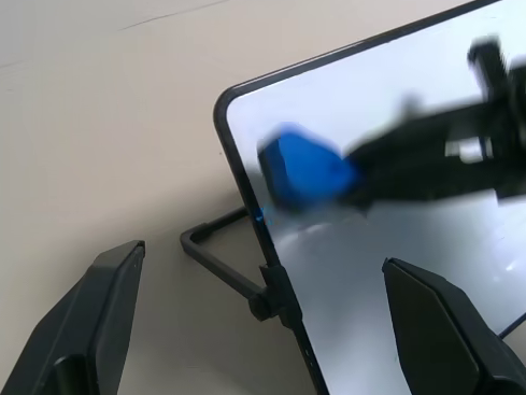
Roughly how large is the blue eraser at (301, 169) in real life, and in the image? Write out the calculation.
Real size ≈ 3.8 cm
Endpoints: (275, 138), (327, 201)
Size in pixels = √((327 - 275)² + (201 - 138)²) = 82 px
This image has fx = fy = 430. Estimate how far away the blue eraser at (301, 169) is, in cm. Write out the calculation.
Distance from the camera = focal length · real size / size in pixels = 430 · 3.8 / 82 = 19.9 cm
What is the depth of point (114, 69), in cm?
39.1
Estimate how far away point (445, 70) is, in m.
0.24
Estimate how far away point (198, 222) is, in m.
0.32
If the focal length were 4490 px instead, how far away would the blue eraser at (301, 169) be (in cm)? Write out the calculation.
Distance from the camera = focal length · real size / size in pixels = 4490 · 3.8 / 82 = 208.1 cm
